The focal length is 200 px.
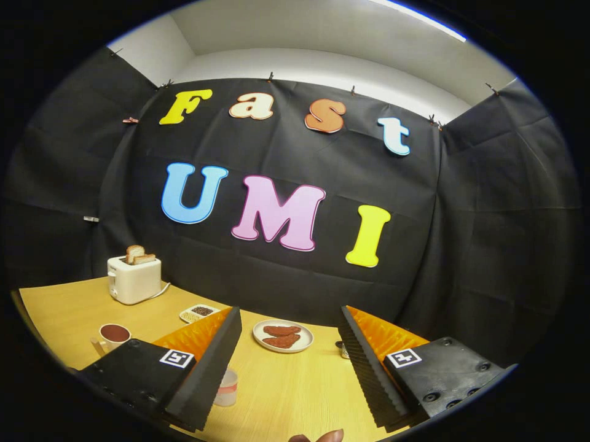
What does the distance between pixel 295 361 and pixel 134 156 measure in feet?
4.701

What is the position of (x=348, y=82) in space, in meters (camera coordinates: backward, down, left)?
(-0.982, -1.049, -0.345)

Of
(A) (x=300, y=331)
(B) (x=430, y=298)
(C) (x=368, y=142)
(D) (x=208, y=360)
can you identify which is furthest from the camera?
(C) (x=368, y=142)

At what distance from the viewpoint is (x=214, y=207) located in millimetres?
842

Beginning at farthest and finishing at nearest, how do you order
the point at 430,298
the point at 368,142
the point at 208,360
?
the point at 368,142 → the point at 430,298 → the point at 208,360

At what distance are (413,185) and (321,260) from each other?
613 millimetres

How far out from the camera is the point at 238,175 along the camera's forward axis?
0.856 metres

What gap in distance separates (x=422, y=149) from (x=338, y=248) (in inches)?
30.81

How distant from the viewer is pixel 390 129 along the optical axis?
892 millimetres

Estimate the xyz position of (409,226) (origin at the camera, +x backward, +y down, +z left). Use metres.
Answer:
(-0.830, 0.026, -0.532)

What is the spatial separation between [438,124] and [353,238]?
1.067 m

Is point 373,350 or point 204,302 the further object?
point 204,302

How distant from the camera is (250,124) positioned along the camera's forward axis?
0.890 metres

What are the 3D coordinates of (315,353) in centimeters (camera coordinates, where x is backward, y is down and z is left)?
(-50.3, 47.8, -6.5)

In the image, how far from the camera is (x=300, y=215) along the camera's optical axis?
2.732ft

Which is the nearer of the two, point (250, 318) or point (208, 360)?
point (208, 360)

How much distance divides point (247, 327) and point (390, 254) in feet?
2.245

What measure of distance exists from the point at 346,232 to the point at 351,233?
0.065 feet

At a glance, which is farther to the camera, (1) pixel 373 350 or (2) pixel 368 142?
(2) pixel 368 142

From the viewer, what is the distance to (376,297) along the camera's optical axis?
31.42 inches

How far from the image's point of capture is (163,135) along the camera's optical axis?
0.894 metres

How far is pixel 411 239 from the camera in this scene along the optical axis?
0.824 m

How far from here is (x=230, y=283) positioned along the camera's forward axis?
0.806 meters
